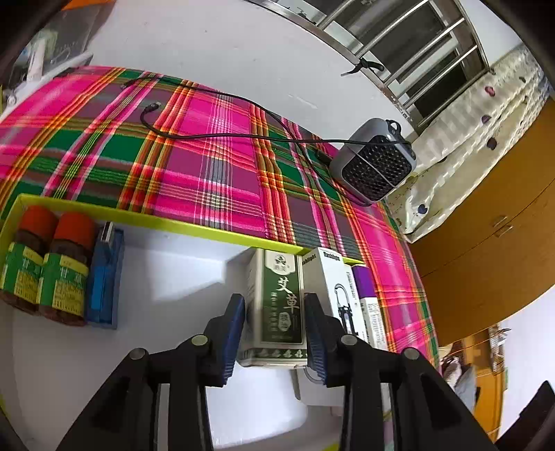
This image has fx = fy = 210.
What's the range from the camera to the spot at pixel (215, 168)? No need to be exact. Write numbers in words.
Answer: nineteen centimetres
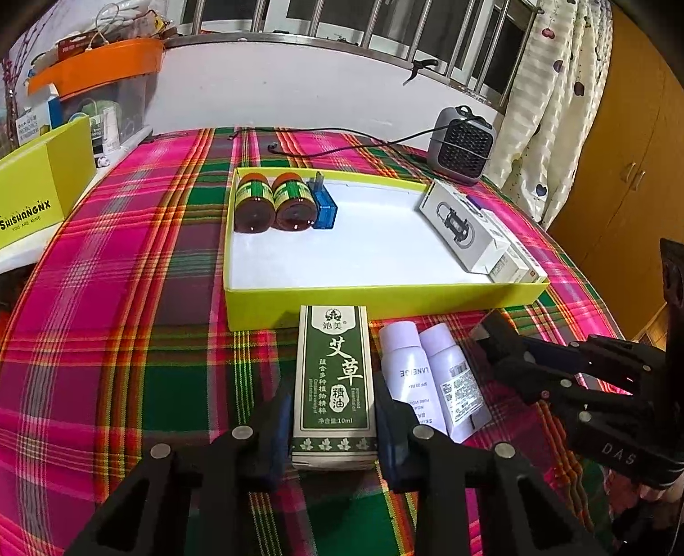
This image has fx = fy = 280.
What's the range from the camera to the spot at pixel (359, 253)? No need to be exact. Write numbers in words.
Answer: twenty-two centimetres
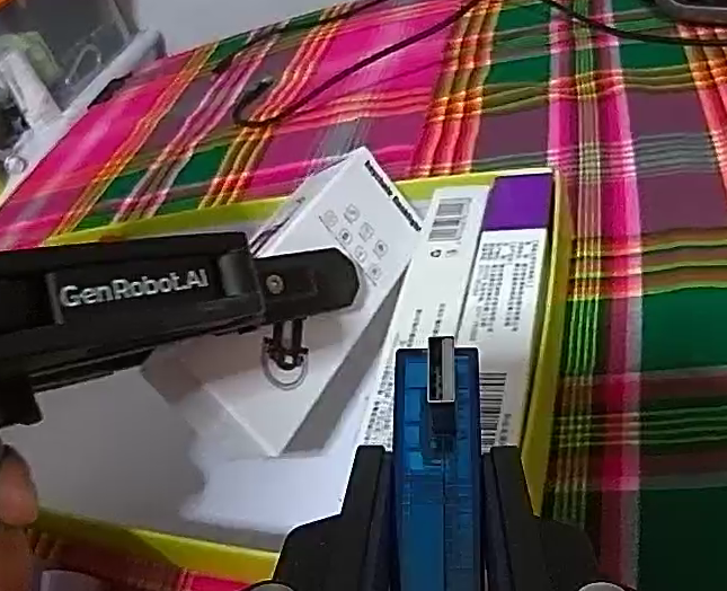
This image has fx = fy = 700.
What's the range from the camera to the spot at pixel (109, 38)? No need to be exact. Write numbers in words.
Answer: seventy-four centimetres
